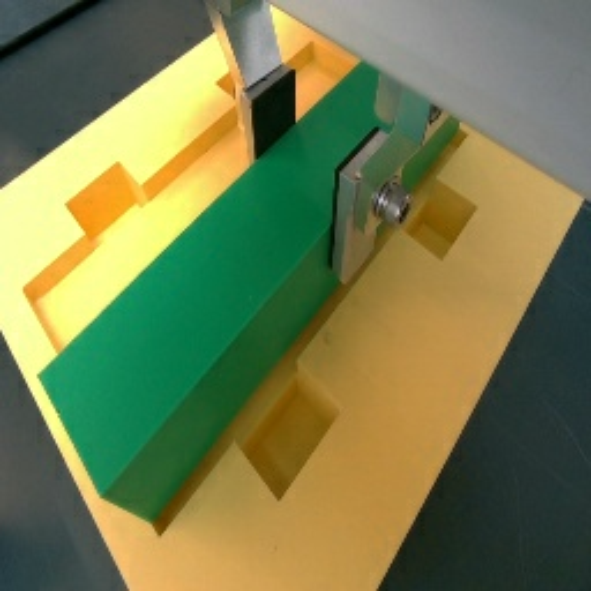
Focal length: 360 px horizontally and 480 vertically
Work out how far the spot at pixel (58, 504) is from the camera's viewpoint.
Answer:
6.9in
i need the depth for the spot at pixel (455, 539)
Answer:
6.4in
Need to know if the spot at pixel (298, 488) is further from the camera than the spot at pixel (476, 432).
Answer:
No
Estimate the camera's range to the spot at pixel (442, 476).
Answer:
6.8in
